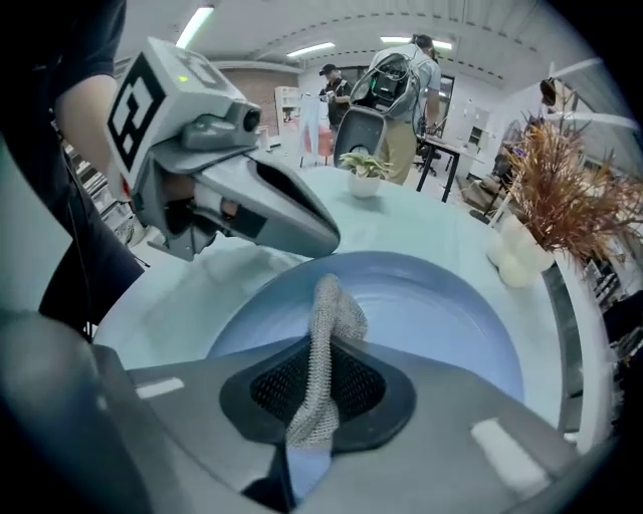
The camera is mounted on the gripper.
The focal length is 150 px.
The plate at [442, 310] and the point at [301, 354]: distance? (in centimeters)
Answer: 13.0 cm
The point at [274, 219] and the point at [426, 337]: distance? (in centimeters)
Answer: 15.0 cm
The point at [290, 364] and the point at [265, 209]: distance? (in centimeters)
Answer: 8.5 cm
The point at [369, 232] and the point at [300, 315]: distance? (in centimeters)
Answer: 14.6 cm
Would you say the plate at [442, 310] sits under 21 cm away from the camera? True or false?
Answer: True
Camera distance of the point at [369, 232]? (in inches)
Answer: 8.0 in
